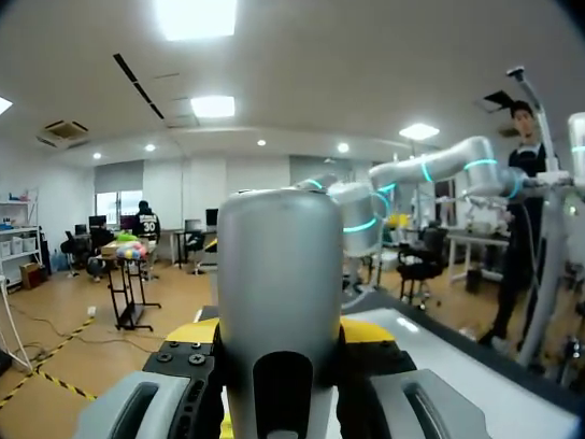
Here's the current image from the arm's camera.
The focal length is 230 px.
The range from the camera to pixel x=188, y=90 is 2.29 meters.
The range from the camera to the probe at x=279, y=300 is 0.07 meters.
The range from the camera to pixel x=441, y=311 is 1.99 meters.
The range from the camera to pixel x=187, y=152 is 4.39 meters.
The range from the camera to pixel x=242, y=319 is 0.07 meters.
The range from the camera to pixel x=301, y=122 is 3.60 meters.
